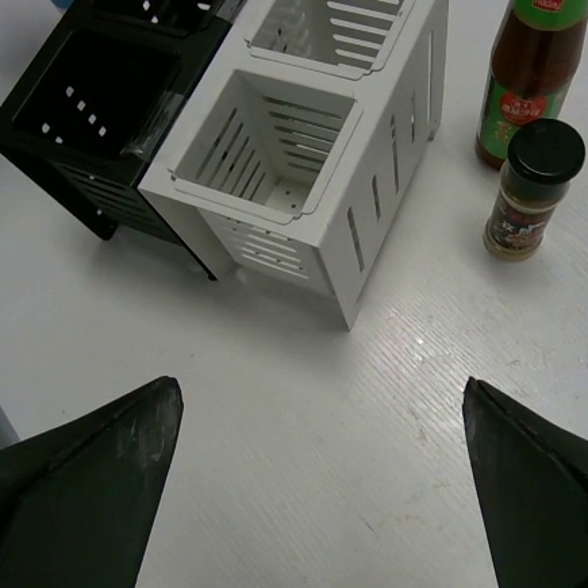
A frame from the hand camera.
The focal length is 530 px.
**Can you tell me the distance from the gripper's fingers to the sauce bottle at pixel (540, 39) in m?**
0.254 m.

**Moving forward 0.1 m along where it's aimed, does the hand stay short of the spice jar?**
Yes.

**Should the hand be moved left or right to match up with the spice jar?**
Right.

